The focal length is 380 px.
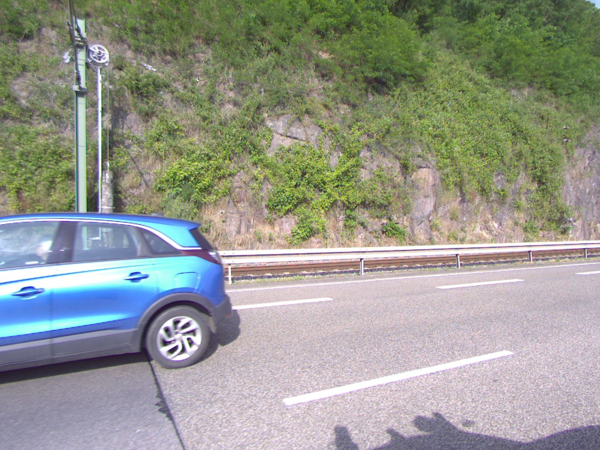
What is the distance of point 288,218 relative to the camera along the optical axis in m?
17.1

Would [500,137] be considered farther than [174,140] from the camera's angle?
Yes

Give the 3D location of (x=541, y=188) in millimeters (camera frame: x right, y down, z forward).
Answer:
(17062, -2477, 27237)

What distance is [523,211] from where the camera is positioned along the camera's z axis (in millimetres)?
26829

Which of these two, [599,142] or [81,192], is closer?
[81,192]

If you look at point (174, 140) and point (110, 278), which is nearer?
point (110, 278)

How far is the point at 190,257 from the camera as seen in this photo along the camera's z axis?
411 centimetres

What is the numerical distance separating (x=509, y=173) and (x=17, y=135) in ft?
87.1

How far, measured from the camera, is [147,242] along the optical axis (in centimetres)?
430

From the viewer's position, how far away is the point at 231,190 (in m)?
15.8

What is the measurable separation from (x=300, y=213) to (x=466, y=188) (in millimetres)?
11926

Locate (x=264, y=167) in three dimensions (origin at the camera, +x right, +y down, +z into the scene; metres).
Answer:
(-1.54, -2.42, 16.81)

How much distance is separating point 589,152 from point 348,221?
1047 inches

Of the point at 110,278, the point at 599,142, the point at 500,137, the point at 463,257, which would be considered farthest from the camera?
the point at 599,142

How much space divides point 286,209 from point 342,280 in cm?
842

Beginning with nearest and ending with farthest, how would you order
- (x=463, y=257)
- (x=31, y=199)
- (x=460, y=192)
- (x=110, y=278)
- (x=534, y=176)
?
1. (x=110, y=278)
2. (x=31, y=199)
3. (x=463, y=257)
4. (x=460, y=192)
5. (x=534, y=176)

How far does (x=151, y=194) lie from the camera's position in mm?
14410

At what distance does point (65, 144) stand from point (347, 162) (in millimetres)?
11854

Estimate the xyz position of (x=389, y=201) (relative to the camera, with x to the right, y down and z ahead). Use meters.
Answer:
(4.60, -1.16, 19.78)

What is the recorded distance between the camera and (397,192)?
65.3ft

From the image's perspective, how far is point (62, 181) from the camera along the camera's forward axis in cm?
1341

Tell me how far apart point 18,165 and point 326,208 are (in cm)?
1209

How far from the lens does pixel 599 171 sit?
32.8m
